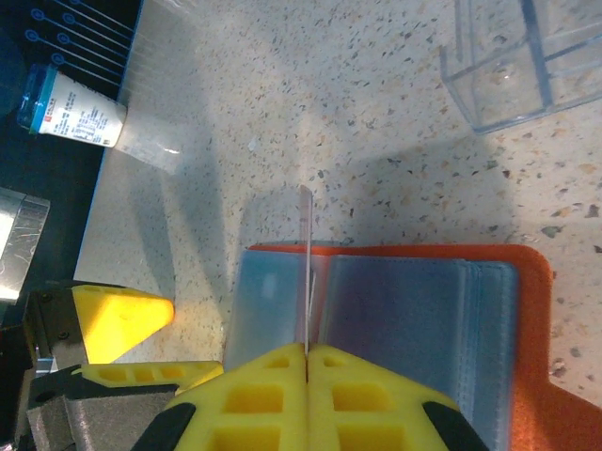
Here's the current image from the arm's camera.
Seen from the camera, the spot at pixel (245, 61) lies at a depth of 259 millimeters.
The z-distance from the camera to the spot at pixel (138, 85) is 507 millimeters.
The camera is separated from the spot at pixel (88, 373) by 138 millimeters.
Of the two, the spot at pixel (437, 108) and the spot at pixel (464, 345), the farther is the spot at pixel (437, 108).
